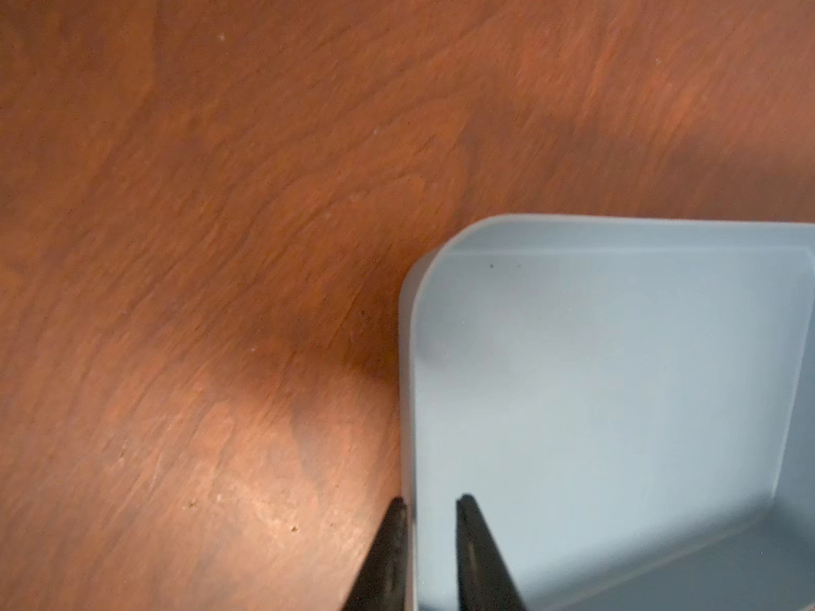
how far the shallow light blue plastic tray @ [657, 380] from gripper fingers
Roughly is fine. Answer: 14 centimeters
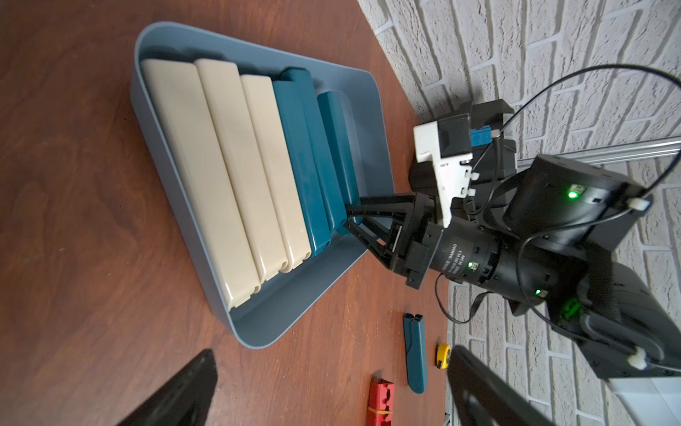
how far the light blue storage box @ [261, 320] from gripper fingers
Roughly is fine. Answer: 11 centimeters
